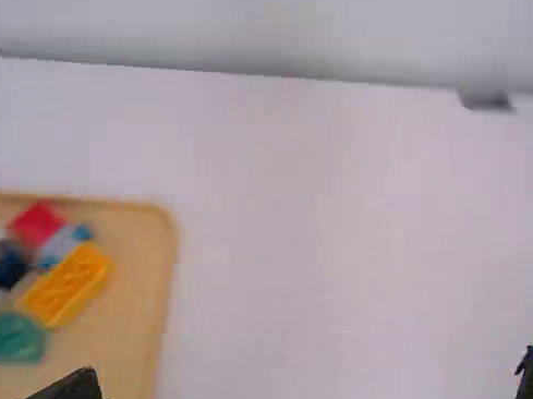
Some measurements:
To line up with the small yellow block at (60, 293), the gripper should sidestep left.
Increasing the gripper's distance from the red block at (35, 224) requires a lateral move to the right.
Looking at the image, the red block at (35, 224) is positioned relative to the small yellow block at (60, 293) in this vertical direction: up.
